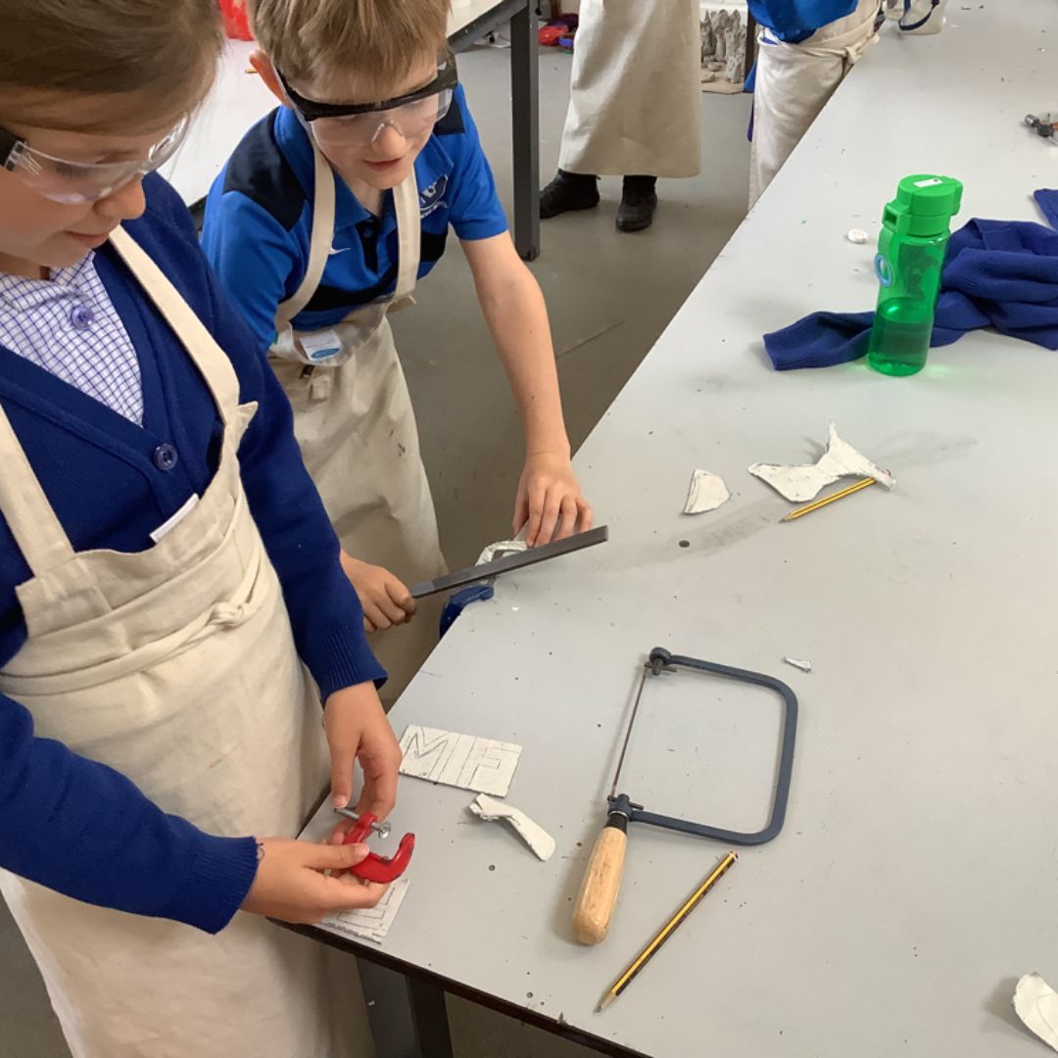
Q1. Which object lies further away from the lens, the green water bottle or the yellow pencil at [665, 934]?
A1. The green water bottle

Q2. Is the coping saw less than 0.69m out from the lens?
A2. No

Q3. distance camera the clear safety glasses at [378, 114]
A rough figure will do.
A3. 1.5m

